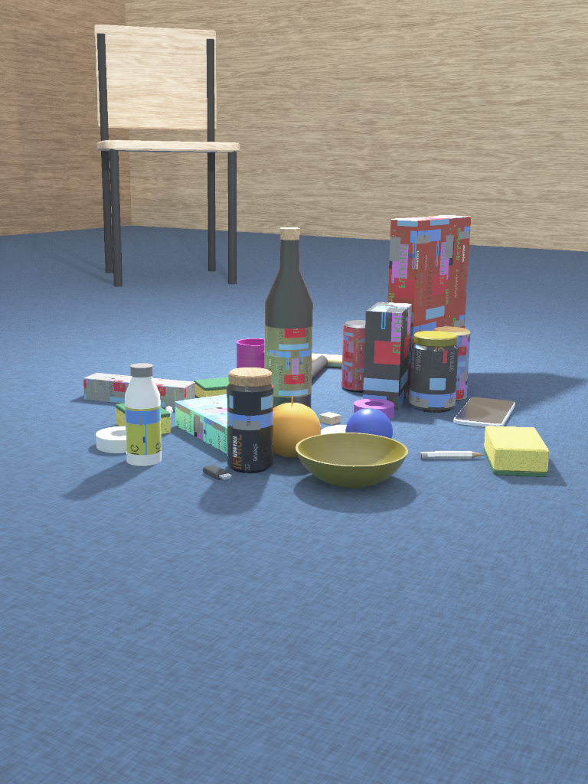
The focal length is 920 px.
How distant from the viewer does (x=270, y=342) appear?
144.3 cm

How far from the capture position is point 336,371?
1.819 meters

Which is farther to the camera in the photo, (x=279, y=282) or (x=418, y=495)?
(x=279, y=282)

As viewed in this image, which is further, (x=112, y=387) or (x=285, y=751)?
(x=112, y=387)

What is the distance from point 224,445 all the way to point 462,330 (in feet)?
1.709

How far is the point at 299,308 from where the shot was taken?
142.2 cm

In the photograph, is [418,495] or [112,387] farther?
[112,387]

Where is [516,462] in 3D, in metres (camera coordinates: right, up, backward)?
(0.294, -0.093, -1.217)

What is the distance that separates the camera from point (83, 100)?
529.4cm

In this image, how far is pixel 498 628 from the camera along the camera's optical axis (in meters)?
0.820

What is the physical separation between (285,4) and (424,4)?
2.659 feet

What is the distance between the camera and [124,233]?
519.2 centimetres

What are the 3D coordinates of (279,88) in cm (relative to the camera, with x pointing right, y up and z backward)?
(-7.9, 168.3, -510.2)

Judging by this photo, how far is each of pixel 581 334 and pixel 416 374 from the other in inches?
35.50

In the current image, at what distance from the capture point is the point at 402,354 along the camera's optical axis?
153.9 centimetres

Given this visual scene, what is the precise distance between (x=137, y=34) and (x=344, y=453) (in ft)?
7.975

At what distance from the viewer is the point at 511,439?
4.109 feet

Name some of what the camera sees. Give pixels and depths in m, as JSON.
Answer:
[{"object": "bottle", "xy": [142, 417], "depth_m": 1.225}, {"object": "plug", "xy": [217, 472], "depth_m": 1.192}]
